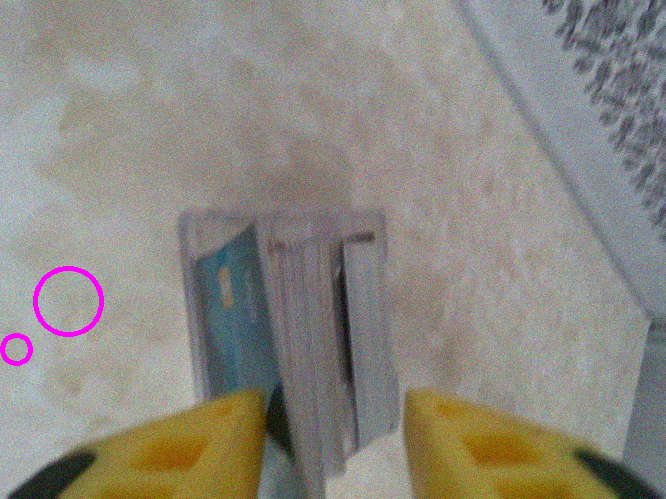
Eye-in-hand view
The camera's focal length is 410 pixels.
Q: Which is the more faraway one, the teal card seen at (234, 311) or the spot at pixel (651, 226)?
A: The spot at pixel (651, 226).
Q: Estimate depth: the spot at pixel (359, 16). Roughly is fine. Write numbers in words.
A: Twenty-five centimetres.
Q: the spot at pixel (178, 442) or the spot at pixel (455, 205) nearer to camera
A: The spot at pixel (178, 442).
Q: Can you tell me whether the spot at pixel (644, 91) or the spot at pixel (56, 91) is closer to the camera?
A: The spot at pixel (56, 91).
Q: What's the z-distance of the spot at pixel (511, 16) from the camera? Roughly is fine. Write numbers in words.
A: Thirty-two centimetres.
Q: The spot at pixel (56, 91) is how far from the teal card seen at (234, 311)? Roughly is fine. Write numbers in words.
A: Twelve centimetres.
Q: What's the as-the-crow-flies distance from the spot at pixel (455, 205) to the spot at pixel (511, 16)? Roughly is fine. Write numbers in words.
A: Seventeen centimetres.
